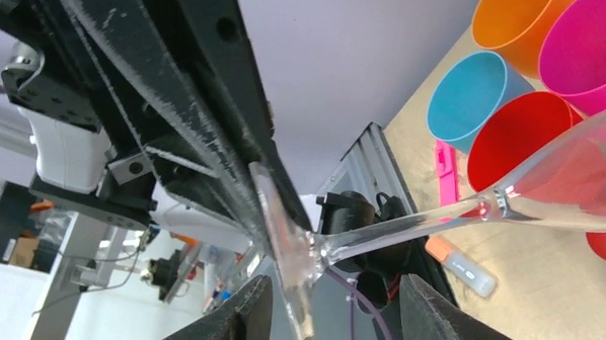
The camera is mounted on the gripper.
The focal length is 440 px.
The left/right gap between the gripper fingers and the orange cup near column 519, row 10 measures 0.16 metres right.
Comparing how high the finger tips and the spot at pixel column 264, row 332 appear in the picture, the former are higher.
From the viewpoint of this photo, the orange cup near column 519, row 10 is 0.39 metres away.
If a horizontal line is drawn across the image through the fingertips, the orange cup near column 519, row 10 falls above it.
